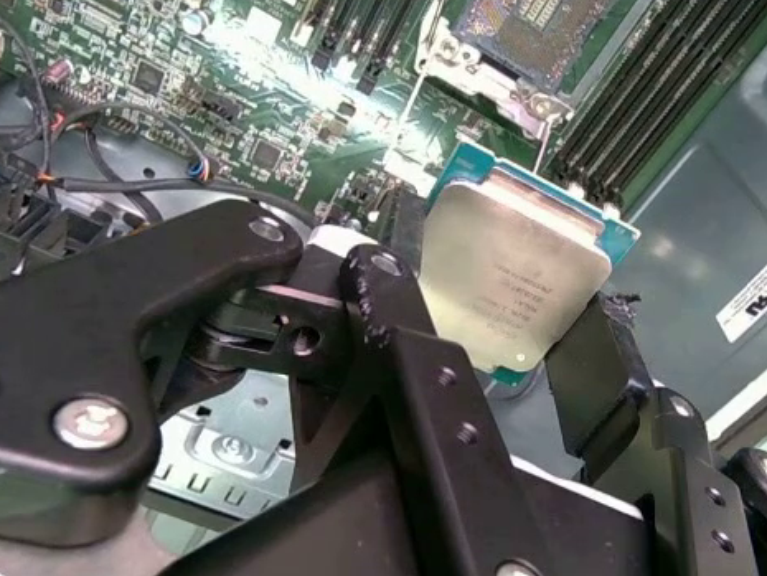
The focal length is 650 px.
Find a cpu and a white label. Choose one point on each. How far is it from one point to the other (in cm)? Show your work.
Cpu: pixel (515, 291), depth ≈ 14.8 cm
White label: pixel (754, 296), depth ≈ 21.8 cm
Difference in the image plane ≈ 8.7 cm
Depth difference = 21.8 - 14.8 = 7.0 cm
Total distance = sqrt(difference in the image plane^2 + depth difference^2) = sqrt(8.7^2 + 7.0^2) = 11.2 cm
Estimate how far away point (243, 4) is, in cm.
26.7
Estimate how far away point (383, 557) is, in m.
0.07
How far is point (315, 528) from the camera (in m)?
0.07
